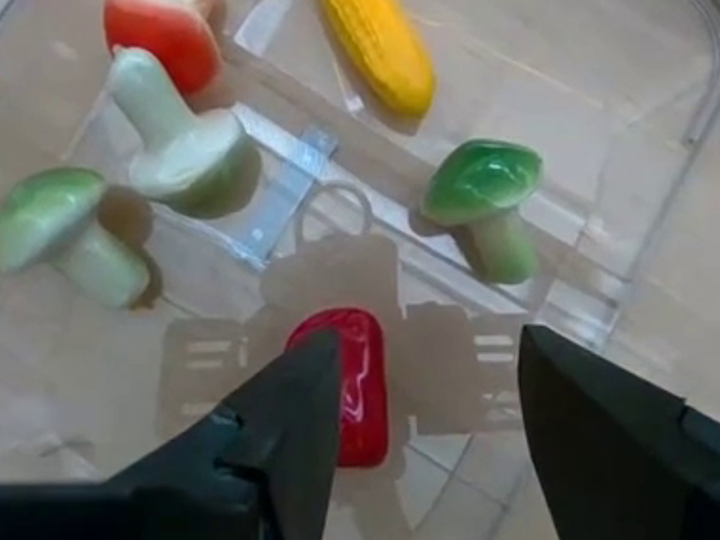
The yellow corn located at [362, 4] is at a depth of 149 mm.
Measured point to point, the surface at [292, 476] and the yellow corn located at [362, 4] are 118 mm apart.
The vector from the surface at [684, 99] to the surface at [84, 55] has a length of 165 mm.
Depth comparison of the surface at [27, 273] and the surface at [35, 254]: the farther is the surface at [27, 273].
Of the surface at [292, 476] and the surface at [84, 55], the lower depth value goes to the surface at [292, 476].
